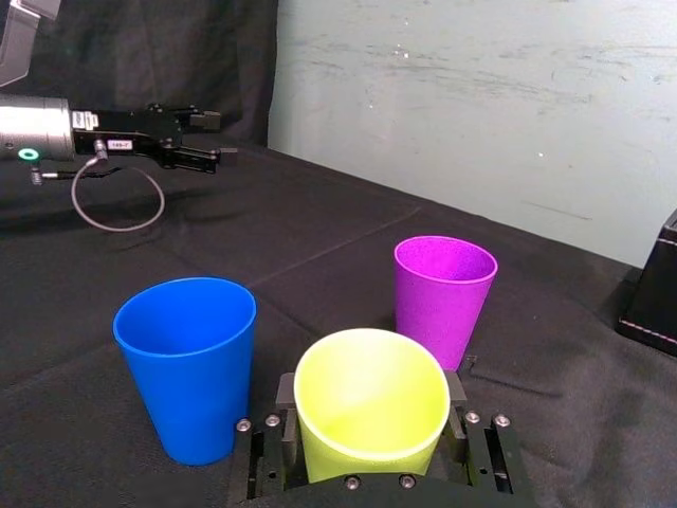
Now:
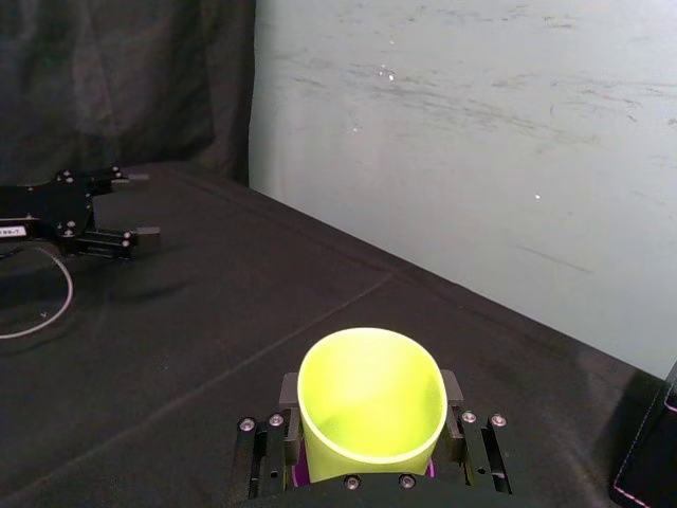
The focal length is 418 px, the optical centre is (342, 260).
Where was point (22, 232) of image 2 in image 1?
[130, 146]
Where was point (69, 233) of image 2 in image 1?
[169, 146]
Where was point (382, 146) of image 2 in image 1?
[397, 119]
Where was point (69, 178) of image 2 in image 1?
[159, 109]
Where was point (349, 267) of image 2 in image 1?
[383, 203]
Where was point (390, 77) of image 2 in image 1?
[405, 55]
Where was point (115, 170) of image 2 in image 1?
[192, 107]
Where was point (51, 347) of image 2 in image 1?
[147, 247]
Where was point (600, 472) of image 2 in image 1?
[607, 319]
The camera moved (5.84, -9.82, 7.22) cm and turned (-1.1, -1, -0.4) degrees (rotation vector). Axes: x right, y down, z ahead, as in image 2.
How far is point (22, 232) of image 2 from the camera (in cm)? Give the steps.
Same point in image 1: (130, 146)
Lens distortion: small
Without the rotation = (130, 146) rotated by (1.1, 1, 0.4) degrees = (139, 137)
Disparity in x = 139 - 22 = 117 px
Pixels from centre = 139 - 342 = -203 px
Depth = (focal length * move right - pixels from centre * move ahead) / disparity = (418 * 5.84 - (-203) * 7.22) / 117 = (2441.12 - (-1465.66)) / 117 = 3906.78 / 117 = 33.4 cm
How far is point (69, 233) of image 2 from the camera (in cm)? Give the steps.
Same point in image 1: (169, 146)
Lens distortion: small
Without the rotation = (169, 146) rotated by (1.1, 1, 0.4) degrees = (177, 137)
Disparity in x = 177 - 69 = 108 px
Pixels from centre = 177 - 342 = -165 px
Depth = (focal length * move right - pixels from centre * move ahead) / disparity = (418 * 5.84 - (-165) * 7.22) / 108 = (2441.12 - (-1191.3)) / 108 = 3632.42 / 108 = 33.6 cm
